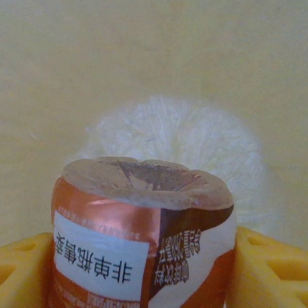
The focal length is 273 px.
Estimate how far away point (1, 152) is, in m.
0.277
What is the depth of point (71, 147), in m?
0.268
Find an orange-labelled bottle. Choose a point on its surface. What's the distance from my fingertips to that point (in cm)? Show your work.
Where the fingertips would meet: at (138, 245), depth ~ 9.3 cm
Orange-labelled bottle: at (142, 238), depth ~ 6.1 cm
Ahead = object depth - fingertip depth = 6.1 - 9.3 = -3.2 cm
Right of the fingertips ~ 0.1 cm
Down from the fingertips ~ -1.4 cm
Total distance = sqrt(ahead**2 + right**2 + down**2) = sqrt((-3.2)**2 + 0.1**2 + (-1.4)**2) = 3.5 cm
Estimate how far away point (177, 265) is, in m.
0.063
